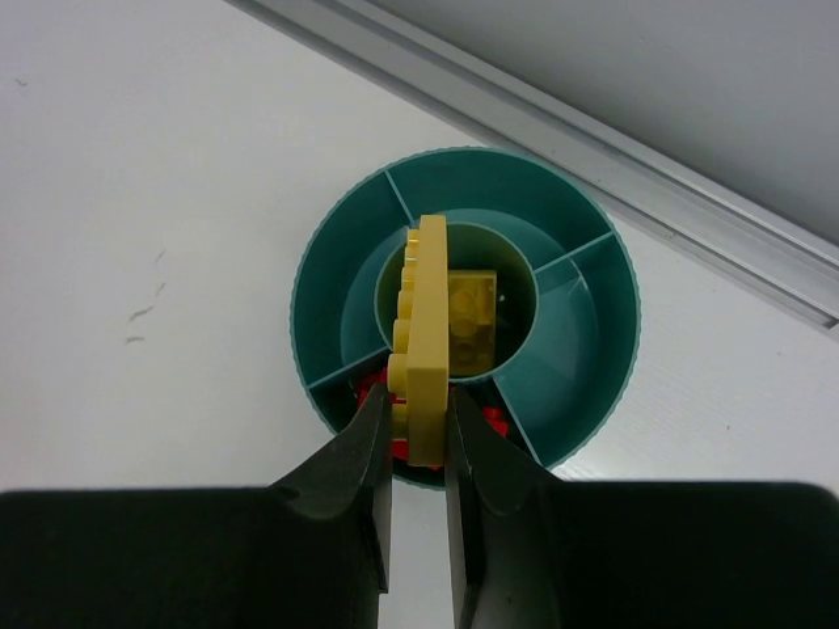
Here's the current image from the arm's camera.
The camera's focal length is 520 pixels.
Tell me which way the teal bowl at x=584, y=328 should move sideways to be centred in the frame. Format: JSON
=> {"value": "left"}
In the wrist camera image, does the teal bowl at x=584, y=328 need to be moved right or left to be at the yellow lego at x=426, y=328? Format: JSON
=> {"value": "left"}
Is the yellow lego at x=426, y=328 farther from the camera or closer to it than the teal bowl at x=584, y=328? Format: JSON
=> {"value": "closer"}
